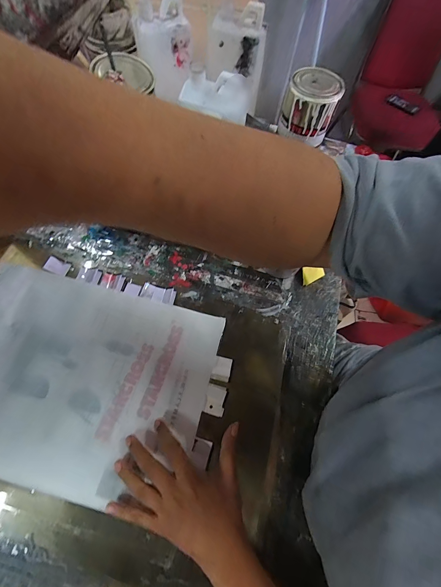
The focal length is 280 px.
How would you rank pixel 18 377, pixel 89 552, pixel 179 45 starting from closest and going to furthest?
1. pixel 89 552
2. pixel 18 377
3. pixel 179 45

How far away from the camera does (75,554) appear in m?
0.344

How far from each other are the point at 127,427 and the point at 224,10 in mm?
726

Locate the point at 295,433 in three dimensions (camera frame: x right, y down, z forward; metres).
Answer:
(0.113, 0.212, 0.417)

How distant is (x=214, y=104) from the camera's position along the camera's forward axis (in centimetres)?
42.1

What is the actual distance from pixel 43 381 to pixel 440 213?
0.518 meters

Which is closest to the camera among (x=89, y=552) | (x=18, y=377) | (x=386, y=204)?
(x=386, y=204)

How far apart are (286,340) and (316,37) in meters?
2.007

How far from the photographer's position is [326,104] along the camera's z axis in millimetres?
541

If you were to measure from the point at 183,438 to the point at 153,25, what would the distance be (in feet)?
2.245

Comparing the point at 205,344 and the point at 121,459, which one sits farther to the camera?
the point at 205,344

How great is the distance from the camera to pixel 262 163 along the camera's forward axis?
0.137 m

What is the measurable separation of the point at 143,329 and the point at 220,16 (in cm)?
58.1

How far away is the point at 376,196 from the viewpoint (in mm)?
198

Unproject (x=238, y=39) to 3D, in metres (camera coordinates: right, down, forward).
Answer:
(0.033, -0.469, 0.510)

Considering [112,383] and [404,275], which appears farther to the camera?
[112,383]

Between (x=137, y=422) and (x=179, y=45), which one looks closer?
(x=137, y=422)

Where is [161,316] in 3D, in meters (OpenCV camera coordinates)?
(-0.102, 0.039, 0.479)

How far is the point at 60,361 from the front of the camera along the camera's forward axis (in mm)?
438

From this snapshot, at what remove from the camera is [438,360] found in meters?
0.229

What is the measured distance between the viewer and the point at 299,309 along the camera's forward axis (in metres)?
0.501

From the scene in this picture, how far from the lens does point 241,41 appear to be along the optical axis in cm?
51.0

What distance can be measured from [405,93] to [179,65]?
61.73 inches
